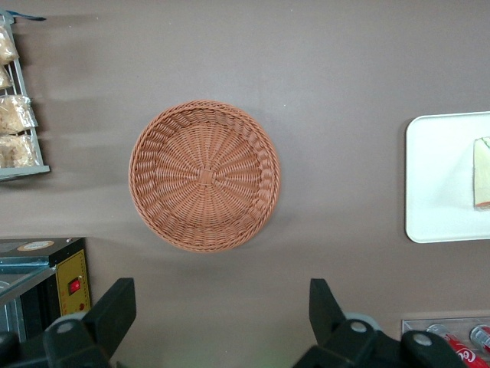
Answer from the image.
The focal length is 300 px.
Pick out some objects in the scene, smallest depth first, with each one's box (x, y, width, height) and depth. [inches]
- black yellow machine: [0, 238, 91, 104], 20.4 in
- packaged bread: [0, 95, 37, 39], 22.6 in
- packaged bread: [0, 135, 39, 33], 23.0 in
- round wicker basket: [129, 100, 151, 152], 24.2 in
- white rectangular tray: [406, 112, 84, 131], 24.3 in

